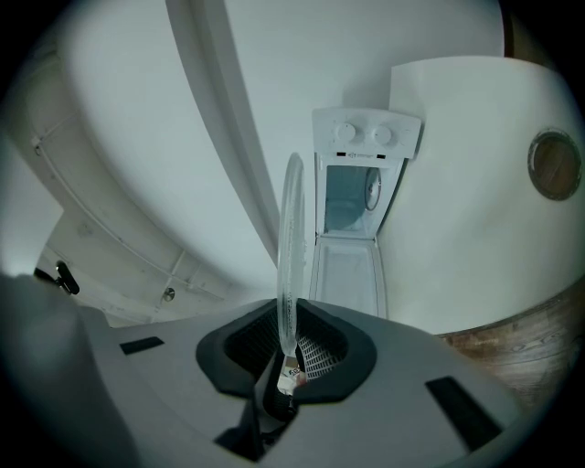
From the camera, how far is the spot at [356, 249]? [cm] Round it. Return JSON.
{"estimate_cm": 52}
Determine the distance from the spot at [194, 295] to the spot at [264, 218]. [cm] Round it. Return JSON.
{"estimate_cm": 256}
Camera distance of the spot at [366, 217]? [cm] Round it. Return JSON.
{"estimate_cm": 57}
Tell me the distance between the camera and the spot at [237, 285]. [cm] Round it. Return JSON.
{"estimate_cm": 330}
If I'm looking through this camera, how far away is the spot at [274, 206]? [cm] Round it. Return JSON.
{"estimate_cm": 105}
